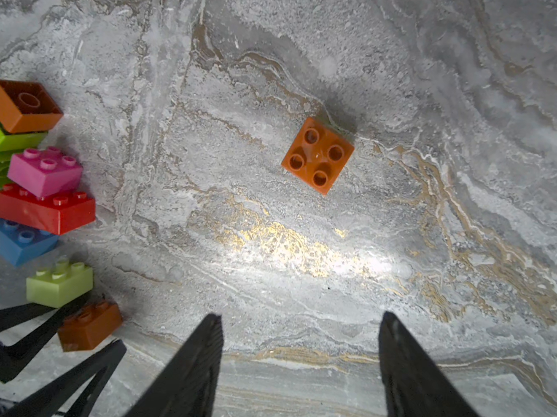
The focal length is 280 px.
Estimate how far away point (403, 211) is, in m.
0.196
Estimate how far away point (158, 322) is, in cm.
25.1
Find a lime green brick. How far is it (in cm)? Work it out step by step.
Position in the image: (59, 284)
Endpoints: (52, 269), (68, 302)
Span in pixels = √((68 − 52)² + (302 − 269)²) = 37 px
Physical span ≈ 2.9 cm
Distance = focal length × physical span / span in pixels = 280 × 2.9 / 37 = 21.9 cm
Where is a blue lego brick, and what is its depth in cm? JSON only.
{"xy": [17, 242], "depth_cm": 22.7}
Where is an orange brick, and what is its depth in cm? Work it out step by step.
Position in the image: (318, 154)
Endpoints: (301, 179), (332, 131)
Span in pixels = √((332 − 301)² + (179 − 131)²) = 57 px
Physical span ≈ 3.1 cm
Distance = focal length × physical span / span in pixels = 280 × 3.1 / 57 = 15.2 cm
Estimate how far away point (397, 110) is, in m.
0.186
